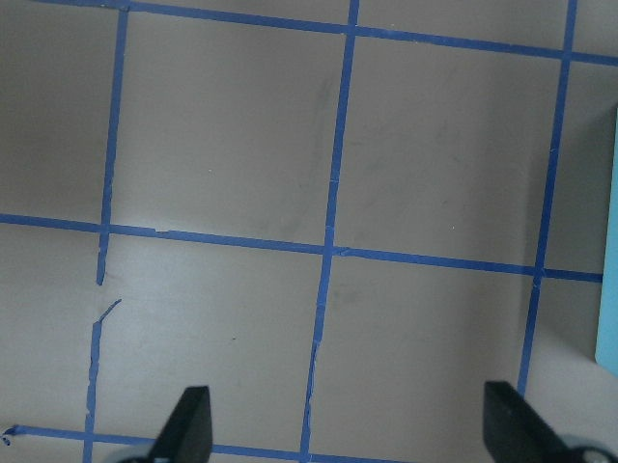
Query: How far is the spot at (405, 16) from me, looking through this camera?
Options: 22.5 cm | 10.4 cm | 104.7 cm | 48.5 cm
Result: 48.5 cm
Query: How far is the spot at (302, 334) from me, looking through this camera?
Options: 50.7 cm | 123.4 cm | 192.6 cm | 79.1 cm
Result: 50.7 cm
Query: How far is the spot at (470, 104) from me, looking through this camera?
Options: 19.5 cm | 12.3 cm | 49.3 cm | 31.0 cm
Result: 49.3 cm
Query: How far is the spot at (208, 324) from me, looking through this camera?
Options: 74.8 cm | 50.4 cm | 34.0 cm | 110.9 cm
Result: 50.4 cm
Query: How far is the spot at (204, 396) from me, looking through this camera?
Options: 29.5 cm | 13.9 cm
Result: 13.9 cm
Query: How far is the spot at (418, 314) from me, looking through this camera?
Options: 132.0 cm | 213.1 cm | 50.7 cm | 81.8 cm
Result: 50.7 cm
